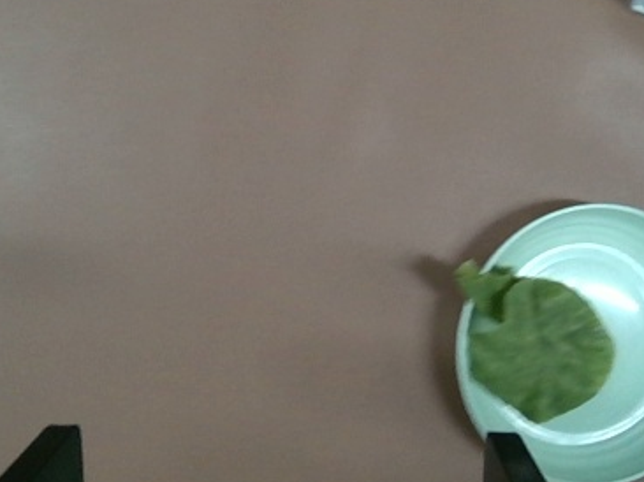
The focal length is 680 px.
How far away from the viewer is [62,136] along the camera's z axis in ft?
1.461

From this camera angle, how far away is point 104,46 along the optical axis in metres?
0.445

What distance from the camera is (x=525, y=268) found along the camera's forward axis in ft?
1.559

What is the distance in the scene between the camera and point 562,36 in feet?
1.574

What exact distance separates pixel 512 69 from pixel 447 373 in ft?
0.724

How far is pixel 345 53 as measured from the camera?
46.3cm

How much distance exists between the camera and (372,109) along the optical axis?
46.8cm

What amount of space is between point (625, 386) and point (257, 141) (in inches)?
12.44

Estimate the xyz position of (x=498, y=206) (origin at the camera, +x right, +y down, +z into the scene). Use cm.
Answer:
(12.6, -2.5, 48.3)

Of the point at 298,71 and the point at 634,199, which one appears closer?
the point at 298,71

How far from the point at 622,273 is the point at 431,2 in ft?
0.774

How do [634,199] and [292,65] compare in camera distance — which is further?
[634,199]

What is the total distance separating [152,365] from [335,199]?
6.53 inches

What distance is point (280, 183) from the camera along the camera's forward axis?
464 mm

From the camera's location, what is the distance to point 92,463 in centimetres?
46.1

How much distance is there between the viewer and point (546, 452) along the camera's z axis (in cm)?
48.6

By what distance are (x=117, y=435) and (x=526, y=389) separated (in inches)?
11.12

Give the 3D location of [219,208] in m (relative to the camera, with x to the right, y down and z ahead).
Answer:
(-0.069, -0.022, 0.460)

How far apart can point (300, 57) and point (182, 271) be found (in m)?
0.166

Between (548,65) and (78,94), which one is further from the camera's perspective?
(548,65)

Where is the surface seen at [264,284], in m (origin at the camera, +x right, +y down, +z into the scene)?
(-0.039, 0.029, 0.467)
